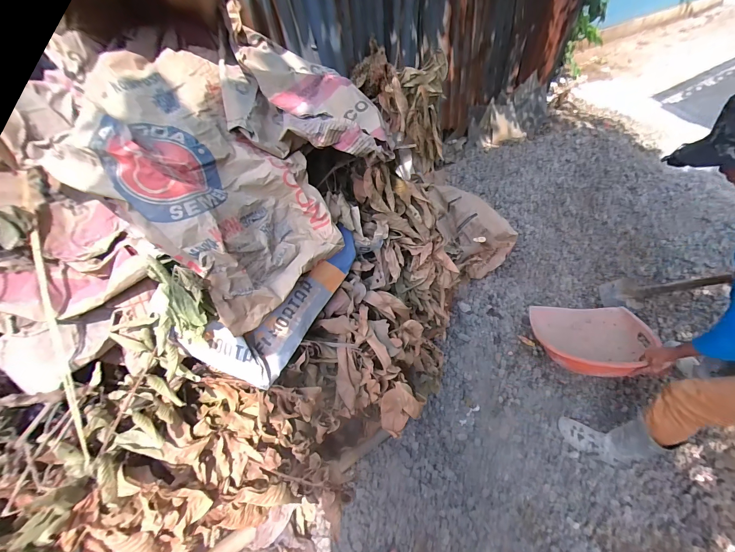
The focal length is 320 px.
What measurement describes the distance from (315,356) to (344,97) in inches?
25.54

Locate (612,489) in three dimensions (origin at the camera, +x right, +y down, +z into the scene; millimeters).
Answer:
(937, 816, 1229)

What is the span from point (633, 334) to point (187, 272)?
1541 mm

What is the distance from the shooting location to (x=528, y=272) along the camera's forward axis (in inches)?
66.44

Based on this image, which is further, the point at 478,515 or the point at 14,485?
the point at 478,515

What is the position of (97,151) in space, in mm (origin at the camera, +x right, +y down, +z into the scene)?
(-482, -222, 574)

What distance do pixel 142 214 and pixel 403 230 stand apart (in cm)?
64.1

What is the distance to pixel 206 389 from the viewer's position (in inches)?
33.89

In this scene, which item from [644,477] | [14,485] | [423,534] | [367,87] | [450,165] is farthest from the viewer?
[450,165]

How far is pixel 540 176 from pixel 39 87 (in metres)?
1.97

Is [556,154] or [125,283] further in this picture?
[556,154]

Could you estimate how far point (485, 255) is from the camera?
4.830ft

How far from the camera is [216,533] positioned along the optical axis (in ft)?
3.35

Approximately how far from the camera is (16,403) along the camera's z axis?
2.039ft

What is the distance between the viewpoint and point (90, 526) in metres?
0.67

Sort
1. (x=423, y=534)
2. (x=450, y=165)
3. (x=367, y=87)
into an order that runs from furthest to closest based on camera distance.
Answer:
(x=450, y=165) → (x=367, y=87) → (x=423, y=534)

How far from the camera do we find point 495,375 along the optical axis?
1.46 meters

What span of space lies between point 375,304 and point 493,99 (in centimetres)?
221.5

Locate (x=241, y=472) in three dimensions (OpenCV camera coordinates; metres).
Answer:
(-0.311, 0.485, 0.797)

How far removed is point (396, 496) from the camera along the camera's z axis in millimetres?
1144

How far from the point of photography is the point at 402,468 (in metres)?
1.17

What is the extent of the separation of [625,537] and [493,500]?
47.5cm
